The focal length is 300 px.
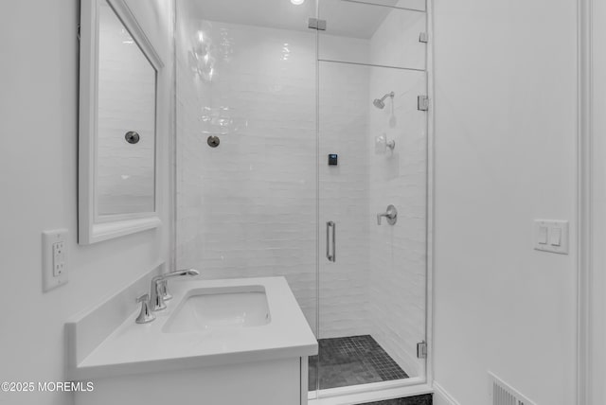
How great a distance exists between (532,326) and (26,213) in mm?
1609

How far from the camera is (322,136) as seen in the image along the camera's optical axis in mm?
2004

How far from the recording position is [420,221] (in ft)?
6.23

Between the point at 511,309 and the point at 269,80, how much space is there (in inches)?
74.0

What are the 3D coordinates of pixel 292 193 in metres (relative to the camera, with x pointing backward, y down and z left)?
(-2.05, -0.06, 0.07)

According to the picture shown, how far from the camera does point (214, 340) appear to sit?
35.2 inches

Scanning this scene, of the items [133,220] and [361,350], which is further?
[361,350]

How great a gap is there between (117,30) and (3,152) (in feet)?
2.21

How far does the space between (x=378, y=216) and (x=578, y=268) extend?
1149 mm

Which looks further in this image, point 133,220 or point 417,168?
point 417,168

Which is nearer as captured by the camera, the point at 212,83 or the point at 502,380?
the point at 502,380

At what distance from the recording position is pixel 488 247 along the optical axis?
138 cm

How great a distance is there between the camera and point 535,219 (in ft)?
3.79

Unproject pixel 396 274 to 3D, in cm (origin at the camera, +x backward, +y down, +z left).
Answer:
(-202, 49, -63)

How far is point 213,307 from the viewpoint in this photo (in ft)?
4.77

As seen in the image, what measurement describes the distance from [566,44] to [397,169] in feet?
3.51

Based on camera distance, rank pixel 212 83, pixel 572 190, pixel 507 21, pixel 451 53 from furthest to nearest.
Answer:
pixel 212 83 > pixel 451 53 > pixel 507 21 > pixel 572 190

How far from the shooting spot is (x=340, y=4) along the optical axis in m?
1.95

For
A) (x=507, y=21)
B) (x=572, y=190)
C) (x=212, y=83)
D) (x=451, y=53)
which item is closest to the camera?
(x=572, y=190)

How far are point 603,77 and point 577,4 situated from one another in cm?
28

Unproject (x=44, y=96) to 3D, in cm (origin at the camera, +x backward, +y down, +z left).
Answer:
(-65, -23, 56)

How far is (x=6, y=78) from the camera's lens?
545 mm

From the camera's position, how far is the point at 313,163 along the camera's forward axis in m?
2.02
